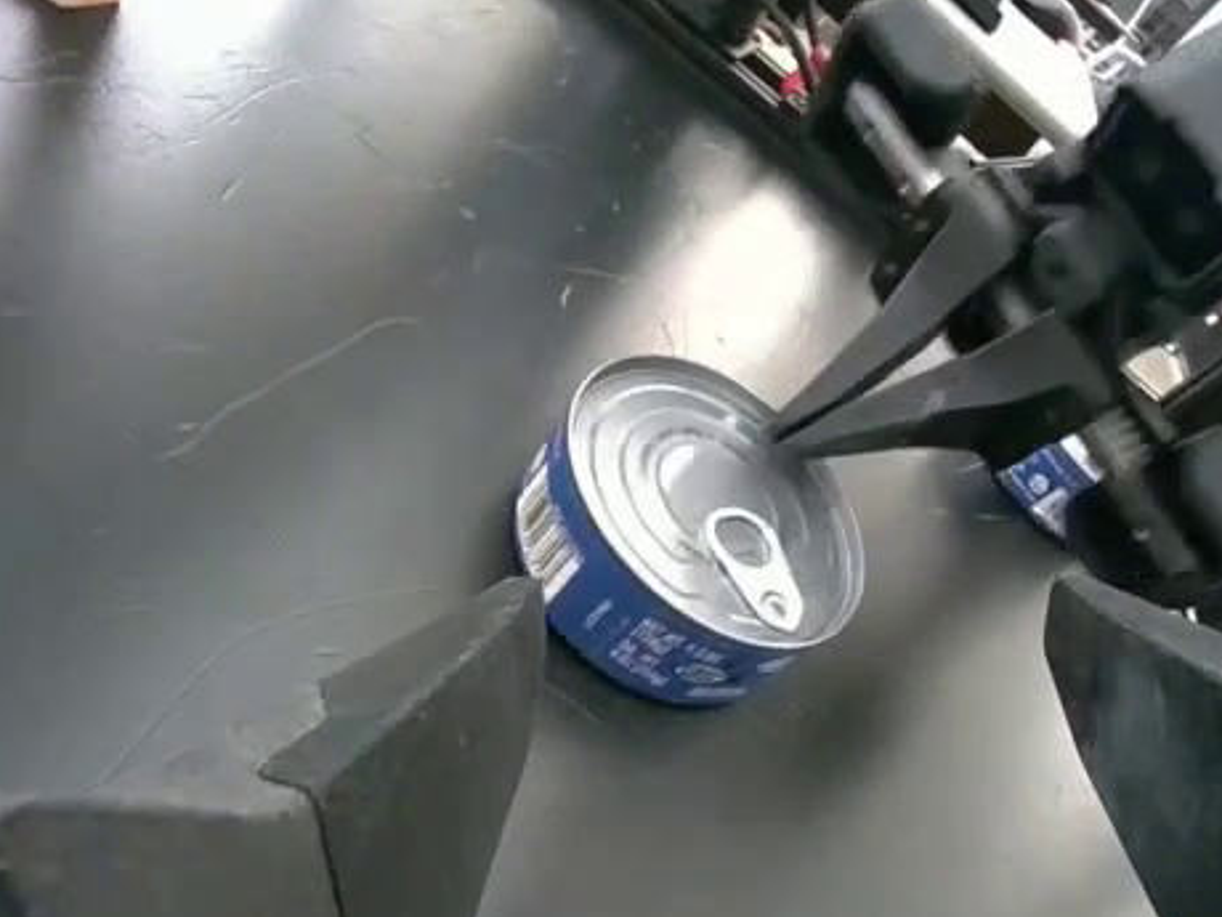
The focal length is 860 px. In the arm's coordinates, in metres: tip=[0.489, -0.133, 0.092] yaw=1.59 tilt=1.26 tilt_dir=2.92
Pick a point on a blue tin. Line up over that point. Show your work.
Blue tin: at (692, 538)
Spot straight below the gripper: (482, 856)
Error right in the picture ~ 0.019 m
Error up in the picture ~ 0.065 m
Picture right, in the arm's axes = (cos(yaw), sin(yaw)) = (cos(1.59), sin(1.59)) = (-0.019, 1.000)
Picture up, in the arm's axes = (-sin(yaw), cos(yaw)) = (-1.000, -0.019)
Move = error right * picture right + error up * picture up = 0.019 * (-0.019, 1.000) + 0.065 * (-1.000, -0.019) = (-0.065, 0.018) m
Target = tip + move = (0.489, -0.133) + (-0.065, 0.018) = (0.424, -0.115) m
Distance to move = sqrt((-0.065)**2 + 0.018**2) = 0.067 m
Lined up already (within 0.02 m)? 0.067 >= 0.02, so no
